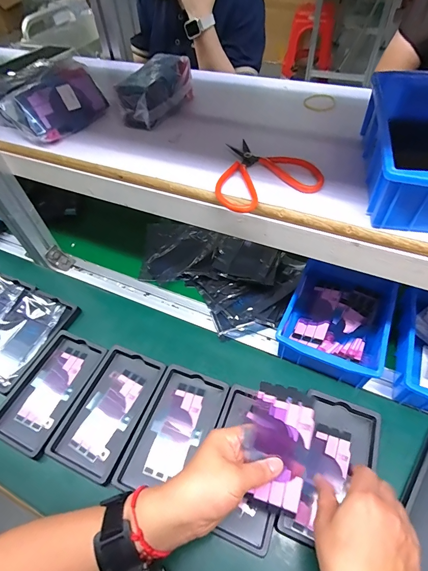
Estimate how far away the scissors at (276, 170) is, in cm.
36.1
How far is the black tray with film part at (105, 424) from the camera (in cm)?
44.1
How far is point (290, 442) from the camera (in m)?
0.326
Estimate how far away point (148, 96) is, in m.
0.426
